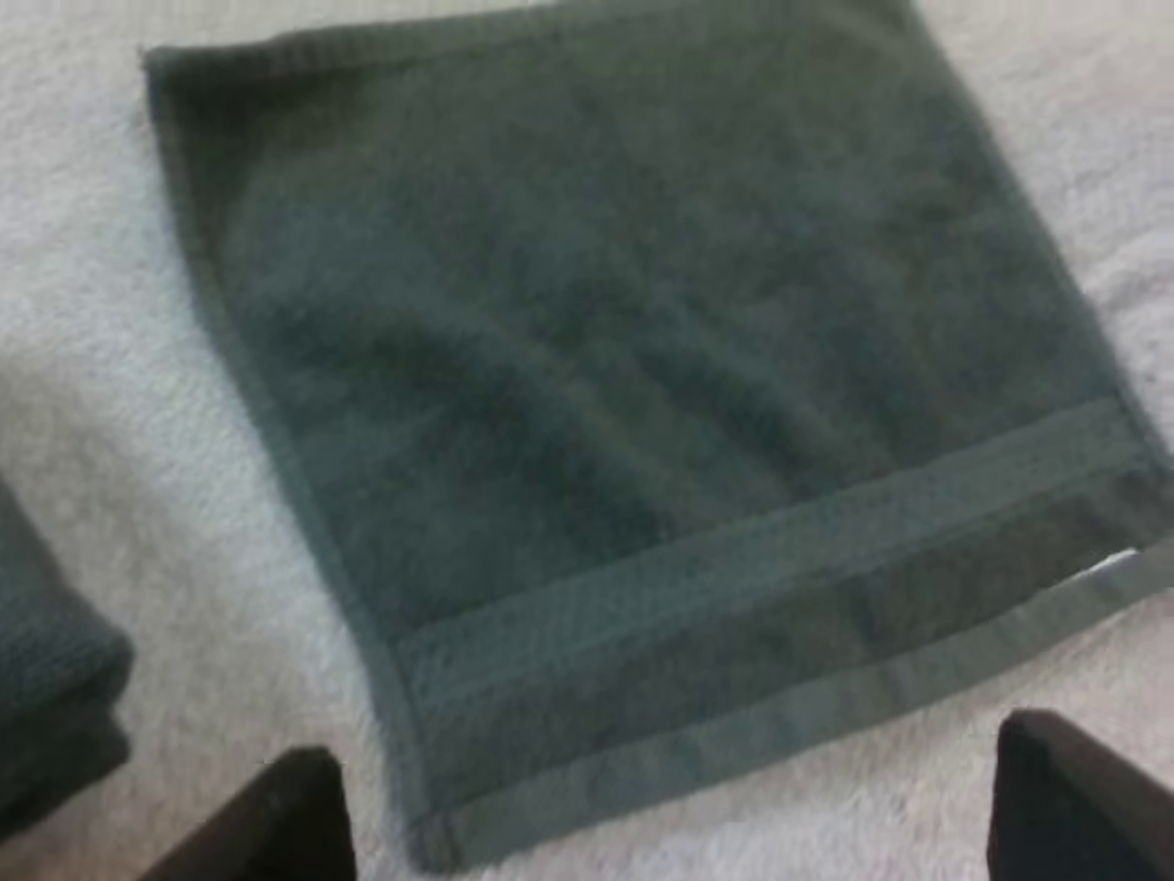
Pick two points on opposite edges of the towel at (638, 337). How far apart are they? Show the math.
True size ≈ 26.2 cm
Endpoints: (283, 478), (1017, 189)
Apparent size = √((1017 - 283)² + (478 - 189)²) = 789 px
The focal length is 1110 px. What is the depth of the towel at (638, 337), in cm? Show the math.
Distance from the camera = focal length · true size / apparent size = 1110 · 26.2 / 789 = 36.9 cm
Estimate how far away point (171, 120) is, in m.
0.338
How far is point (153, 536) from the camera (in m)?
0.301
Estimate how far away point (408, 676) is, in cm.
30.0
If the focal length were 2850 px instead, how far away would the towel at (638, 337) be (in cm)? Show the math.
Distance from the camera = focal length · true size / apparent size = 2850 · 26.2 / 789 = 94.6 cm
